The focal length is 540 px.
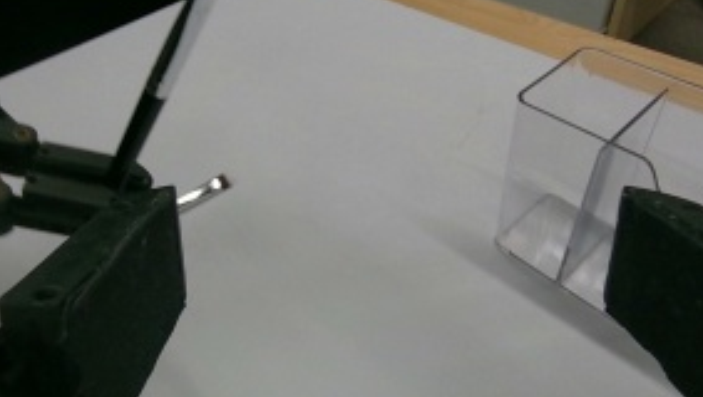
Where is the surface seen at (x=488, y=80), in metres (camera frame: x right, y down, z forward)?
(0.107, -0.093, 0.421)

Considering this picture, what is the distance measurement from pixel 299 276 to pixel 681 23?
173.1 centimetres

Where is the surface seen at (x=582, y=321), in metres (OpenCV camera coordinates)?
(0.115, 0.061, 0.271)

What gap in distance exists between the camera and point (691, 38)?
1.526 meters

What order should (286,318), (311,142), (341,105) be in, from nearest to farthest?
(286,318) < (311,142) < (341,105)

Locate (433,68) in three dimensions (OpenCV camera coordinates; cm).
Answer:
(6.7, -10.7, 44.0)

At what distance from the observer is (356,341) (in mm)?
272

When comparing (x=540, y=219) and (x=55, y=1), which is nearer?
(x=540, y=219)

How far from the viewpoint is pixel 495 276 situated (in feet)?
0.962

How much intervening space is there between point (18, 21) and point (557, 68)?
4.109 feet

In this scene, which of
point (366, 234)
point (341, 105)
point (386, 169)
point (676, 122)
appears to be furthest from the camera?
point (341, 105)

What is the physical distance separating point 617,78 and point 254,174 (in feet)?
0.734

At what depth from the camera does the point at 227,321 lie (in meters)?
0.284

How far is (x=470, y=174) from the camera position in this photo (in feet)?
1.143

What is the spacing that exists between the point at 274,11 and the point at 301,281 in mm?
333

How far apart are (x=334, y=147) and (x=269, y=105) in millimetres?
75

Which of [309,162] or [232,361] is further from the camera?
[309,162]

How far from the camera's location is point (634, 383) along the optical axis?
0.247 meters

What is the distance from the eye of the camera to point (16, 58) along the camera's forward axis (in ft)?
3.848

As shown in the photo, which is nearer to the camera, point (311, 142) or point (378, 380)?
point (378, 380)

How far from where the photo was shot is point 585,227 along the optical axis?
24.7 centimetres

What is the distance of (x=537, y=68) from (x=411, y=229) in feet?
0.654

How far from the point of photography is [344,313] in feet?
0.928
